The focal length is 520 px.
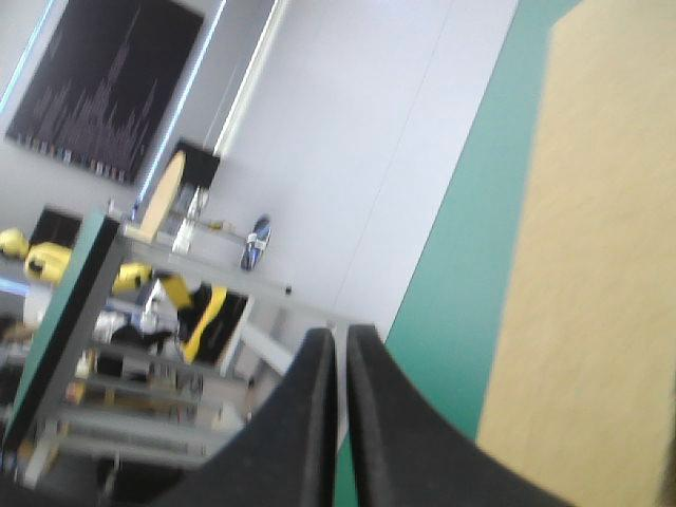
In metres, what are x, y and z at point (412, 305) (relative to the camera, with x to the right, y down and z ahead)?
(0.089, 0.089, 0.592)

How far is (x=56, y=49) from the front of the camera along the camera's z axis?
5.129 metres

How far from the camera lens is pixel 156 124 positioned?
17.918ft

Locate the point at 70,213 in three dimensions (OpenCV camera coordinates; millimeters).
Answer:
(-2606, -135, 5211)

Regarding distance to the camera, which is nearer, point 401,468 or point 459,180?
point 401,468

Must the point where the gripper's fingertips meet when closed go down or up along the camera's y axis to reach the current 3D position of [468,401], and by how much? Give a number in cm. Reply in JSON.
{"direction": "down", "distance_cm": 12.7}

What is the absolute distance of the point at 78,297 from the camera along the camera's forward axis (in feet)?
5.370

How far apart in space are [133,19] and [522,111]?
562.7 cm

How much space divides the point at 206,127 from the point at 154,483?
4.328m

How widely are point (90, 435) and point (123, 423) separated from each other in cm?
10.5

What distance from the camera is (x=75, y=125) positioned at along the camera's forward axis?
5.175 metres

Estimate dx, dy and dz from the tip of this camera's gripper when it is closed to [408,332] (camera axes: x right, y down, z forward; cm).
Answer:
(8.1, 8.5, 46.1)

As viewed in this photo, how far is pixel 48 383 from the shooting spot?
1632 mm

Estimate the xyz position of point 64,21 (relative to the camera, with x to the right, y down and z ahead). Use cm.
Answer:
(-262.5, -201.5, 515.8)

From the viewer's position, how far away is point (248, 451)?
7.2 cm

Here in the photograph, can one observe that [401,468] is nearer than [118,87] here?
Yes

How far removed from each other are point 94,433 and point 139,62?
4.575 metres

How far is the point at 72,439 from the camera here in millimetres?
1607

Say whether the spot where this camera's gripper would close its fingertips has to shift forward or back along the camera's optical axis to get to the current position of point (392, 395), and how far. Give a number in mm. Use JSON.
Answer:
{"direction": "back", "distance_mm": 34}

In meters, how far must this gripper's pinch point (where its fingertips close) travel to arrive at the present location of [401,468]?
0.055

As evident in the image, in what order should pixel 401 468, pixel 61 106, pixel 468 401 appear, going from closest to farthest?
1. pixel 401 468
2. pixel 468 401
3. pixel 61 106

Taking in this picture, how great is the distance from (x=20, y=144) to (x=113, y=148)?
0.812 m

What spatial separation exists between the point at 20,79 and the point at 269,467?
595.6cm

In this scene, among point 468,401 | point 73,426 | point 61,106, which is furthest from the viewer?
point 61,106

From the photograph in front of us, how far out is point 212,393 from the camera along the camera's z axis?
7.879 ft

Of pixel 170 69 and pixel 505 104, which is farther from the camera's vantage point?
pixel 170 69

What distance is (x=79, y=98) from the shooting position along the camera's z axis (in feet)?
17.001
